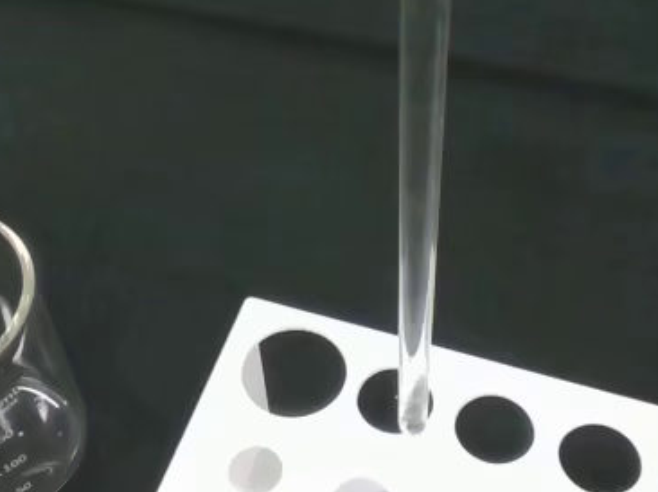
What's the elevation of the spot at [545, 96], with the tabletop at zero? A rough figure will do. It's 0 inches up.
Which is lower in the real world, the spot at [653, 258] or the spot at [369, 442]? The spot at [653, 258] is lower.
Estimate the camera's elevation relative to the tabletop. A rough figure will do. It's 15 inches up.
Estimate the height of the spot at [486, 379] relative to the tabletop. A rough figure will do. Its height is 3 inches.
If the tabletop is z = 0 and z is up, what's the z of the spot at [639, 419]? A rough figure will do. Its height is 3 inches.
